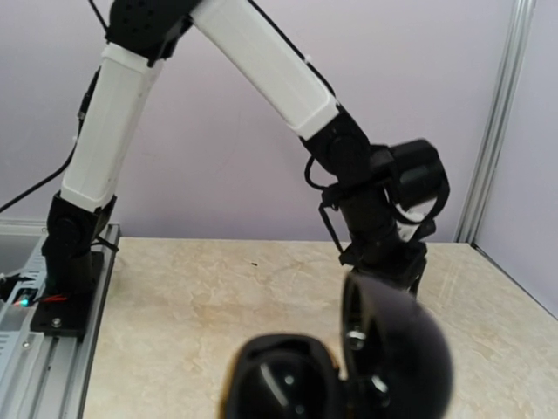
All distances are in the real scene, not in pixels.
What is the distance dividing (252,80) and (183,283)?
0.331 meters

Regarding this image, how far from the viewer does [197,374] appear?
0.478 metres

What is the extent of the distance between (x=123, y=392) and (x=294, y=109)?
0.347 meters

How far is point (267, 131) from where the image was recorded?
2.569 feet

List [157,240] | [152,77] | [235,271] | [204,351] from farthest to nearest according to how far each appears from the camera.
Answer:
[157,240] → [235,271] → [204,351] → [152,77]

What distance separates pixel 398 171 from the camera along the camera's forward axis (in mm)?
482

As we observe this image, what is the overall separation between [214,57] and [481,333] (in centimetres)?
60.3

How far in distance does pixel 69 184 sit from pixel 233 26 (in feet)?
0.854

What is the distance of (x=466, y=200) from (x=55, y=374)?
850 millimetres

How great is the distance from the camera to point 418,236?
0.584 metres

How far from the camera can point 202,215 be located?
32.42 inches

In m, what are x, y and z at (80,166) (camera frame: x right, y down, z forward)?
(-0.221, -0.050, 0.483)

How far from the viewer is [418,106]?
0.823 meters

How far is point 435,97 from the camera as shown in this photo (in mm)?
823

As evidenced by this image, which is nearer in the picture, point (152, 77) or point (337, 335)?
point (152, 77)

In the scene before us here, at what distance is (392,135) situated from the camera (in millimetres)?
836

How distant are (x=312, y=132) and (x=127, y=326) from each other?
329mm

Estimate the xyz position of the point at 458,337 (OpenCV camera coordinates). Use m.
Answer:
(0.263, 0.182, 0.597)

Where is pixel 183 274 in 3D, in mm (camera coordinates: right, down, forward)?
(-139, 99, 668)

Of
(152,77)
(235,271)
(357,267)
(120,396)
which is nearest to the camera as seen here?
(120,396)

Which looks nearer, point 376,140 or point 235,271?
point 235,271

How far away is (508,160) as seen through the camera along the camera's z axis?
0.844 meters

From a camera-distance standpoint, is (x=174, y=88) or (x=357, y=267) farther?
(x=174, y=88)
